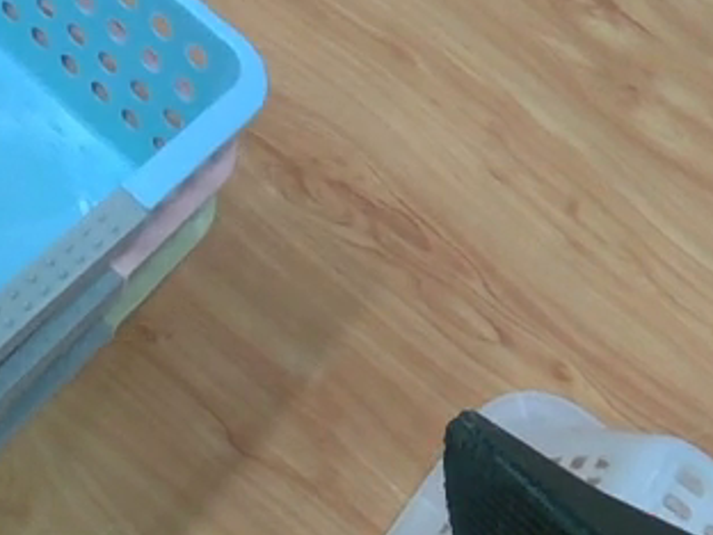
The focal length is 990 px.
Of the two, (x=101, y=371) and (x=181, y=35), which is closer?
(x=181, y=35)

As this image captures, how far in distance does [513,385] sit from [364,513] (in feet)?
0.295

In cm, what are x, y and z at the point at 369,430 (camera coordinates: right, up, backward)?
(0.4, -6.9, -41.6)

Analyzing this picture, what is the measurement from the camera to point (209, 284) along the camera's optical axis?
1.383 feet

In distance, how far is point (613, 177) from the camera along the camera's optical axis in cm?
49.8

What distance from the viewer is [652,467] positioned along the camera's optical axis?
1.084 feet

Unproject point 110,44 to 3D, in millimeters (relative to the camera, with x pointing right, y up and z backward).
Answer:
(-83, 75, -327)

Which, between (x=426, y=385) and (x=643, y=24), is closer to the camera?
(x=426, y=385)

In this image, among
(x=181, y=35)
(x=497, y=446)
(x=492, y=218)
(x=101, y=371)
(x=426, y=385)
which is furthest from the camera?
(x=492, y=218)

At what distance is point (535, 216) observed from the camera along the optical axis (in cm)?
47.8

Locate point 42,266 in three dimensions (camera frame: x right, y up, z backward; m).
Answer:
(-0.080, 0.000, -0.242)

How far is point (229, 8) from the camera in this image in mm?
479

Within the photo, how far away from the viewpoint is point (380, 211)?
45.8 centimetres

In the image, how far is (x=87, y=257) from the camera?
0.247m

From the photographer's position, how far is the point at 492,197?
47.6 centimetres

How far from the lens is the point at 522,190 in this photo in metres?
0.482

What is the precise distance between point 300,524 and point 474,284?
0.136m

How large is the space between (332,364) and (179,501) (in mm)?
88

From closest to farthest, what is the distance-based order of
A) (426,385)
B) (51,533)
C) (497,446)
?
(497,446)
(51,533)
(426,385)

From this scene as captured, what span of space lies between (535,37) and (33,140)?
0.273 m

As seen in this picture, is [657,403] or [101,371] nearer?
[101,371]

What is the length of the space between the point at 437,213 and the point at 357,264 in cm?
4.8

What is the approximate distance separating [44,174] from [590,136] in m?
0.274
